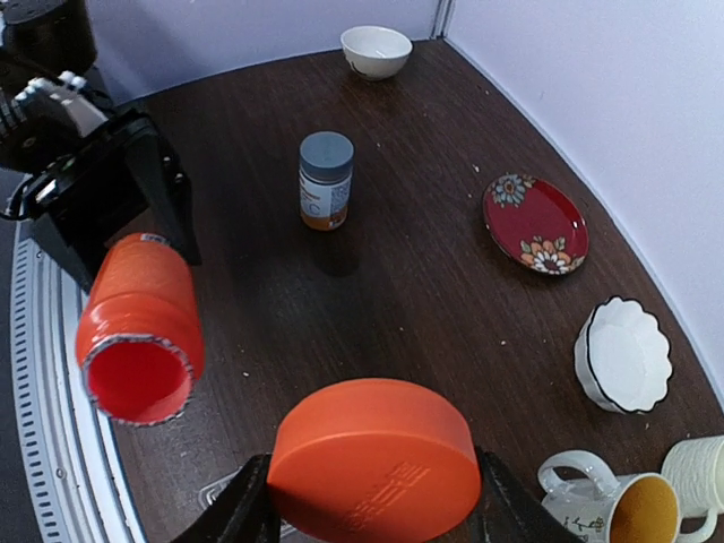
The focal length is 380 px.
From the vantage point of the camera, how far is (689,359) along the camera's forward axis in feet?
1.327

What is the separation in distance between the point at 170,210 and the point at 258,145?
1.126 feet

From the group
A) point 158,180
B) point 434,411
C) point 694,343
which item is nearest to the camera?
point 434,411

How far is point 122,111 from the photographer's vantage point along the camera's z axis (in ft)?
0.602

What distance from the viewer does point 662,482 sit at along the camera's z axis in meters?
0.214

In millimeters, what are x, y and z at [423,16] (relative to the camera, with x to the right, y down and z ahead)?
(122, -548, 706)

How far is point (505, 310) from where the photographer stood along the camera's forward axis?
0.412 m

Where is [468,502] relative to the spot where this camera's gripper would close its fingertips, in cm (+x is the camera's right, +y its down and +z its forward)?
(2.2, 0.0, -1.6)

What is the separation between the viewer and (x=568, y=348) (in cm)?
39.5

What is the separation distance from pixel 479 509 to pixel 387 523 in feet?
0.073

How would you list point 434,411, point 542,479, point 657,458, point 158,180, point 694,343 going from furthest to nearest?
point 694,343 → point 657,458 → point 542,479 → point 158,180 → point 434,411

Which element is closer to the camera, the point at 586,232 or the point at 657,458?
the point at 657,458

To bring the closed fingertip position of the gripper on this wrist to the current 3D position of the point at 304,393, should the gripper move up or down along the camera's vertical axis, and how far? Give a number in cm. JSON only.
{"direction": "down", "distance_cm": 6.3}

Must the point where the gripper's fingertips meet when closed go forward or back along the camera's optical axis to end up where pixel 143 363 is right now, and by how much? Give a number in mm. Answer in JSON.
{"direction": "forward", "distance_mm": 22}

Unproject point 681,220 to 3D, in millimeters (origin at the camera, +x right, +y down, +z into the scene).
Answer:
(442, -68, 412)

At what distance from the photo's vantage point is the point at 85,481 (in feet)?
0.878

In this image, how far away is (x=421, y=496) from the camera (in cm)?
7.5

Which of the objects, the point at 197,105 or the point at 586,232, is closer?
the point at 586,232

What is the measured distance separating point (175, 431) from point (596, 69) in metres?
0.720

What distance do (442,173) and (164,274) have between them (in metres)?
0.423

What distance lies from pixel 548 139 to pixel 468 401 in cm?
47.6

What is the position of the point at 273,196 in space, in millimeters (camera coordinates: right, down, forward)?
(-115, -88, 454)

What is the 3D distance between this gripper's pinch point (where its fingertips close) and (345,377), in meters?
0.272

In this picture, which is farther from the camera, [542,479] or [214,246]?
[214,246]

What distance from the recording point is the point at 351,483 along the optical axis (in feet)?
0.242

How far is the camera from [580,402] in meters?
0.365

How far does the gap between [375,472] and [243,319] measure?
12.94 inches
